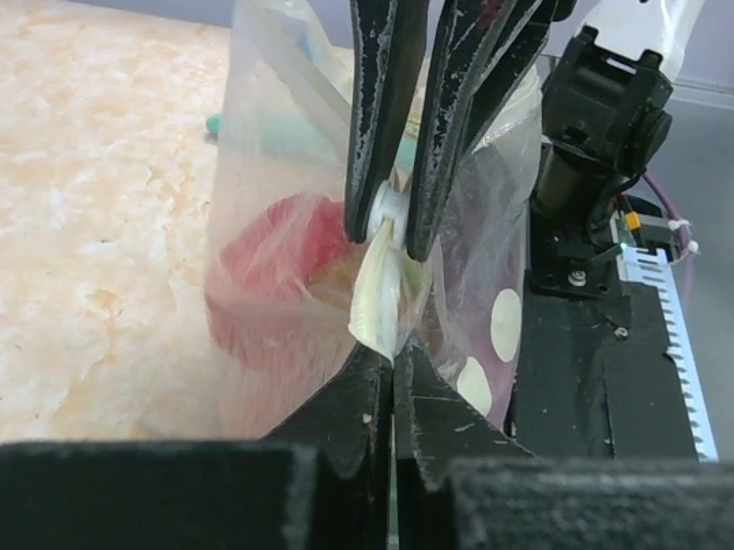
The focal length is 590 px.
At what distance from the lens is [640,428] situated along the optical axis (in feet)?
1.18

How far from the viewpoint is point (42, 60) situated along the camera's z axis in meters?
0.62

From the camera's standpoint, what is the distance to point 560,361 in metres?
0.40

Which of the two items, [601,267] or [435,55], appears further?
[601,267]

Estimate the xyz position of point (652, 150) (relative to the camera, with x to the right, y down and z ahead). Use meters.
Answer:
(0.204, -0.089, 0.408)

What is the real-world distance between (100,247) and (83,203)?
5.5cm

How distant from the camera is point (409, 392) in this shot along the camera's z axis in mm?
98

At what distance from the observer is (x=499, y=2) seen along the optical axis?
11.1 centimetres

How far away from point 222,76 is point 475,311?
53.2 cm

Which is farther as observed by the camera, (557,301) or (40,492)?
(557,301)

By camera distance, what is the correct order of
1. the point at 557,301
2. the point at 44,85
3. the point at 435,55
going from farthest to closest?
the point at 44,85 > the point at 557,301 > the point at 435,55

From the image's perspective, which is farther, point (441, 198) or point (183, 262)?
point (183, 262)

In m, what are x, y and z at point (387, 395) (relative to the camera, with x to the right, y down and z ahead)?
(0.004, 0.020, 0.099)

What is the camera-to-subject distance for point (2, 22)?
672mm

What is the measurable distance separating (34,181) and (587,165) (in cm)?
43.7

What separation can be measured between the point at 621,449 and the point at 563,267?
0.15 meters

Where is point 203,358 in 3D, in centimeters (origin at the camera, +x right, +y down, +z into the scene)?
(-10.4, 5.3, 38.1)

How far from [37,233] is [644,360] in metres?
0.45

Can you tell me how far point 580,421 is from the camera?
1.200ft

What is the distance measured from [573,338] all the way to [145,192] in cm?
35.5

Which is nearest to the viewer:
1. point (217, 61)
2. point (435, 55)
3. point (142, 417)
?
point (435, 55)

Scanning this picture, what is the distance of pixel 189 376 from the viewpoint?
0.37 meters

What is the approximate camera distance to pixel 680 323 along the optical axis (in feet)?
1.40
